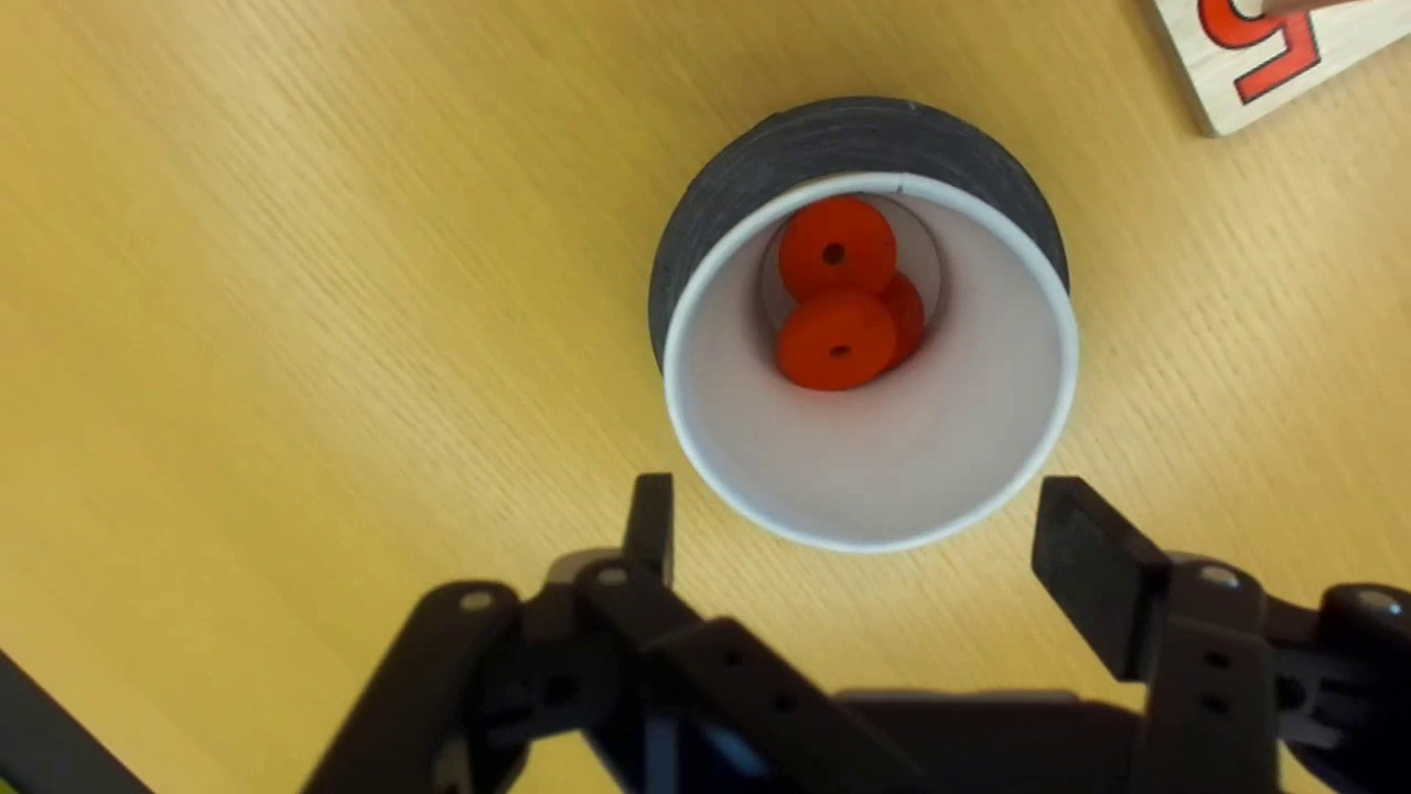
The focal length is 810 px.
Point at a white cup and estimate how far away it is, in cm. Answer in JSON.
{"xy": [864, 470], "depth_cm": 21.6}
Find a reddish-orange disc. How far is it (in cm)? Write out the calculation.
Location: (904, 304)
Edges: (899, 271), (906, 358)
Apparent span = √((906 - 899)² + (358 - 271)²) = 87 px
Physical span ≈ 2.8 cm
Distance from the camera = focal length · physical span / apparent span = 810 · 2.8 / 87 = 26.1 cm
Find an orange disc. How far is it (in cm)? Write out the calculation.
Location: (840, 329)
Edges: (777, 339), (895, 339)
Apparent span = 895 - 777 = 118 px
Physical span ≈ 3.5 cm
Distance from the camera = focal length · physical span / apparent span = 810 · 3.5 / 118 = 24.0 cm
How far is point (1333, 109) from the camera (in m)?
0.244
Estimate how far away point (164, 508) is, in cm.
35.7
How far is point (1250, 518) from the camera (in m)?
0.294
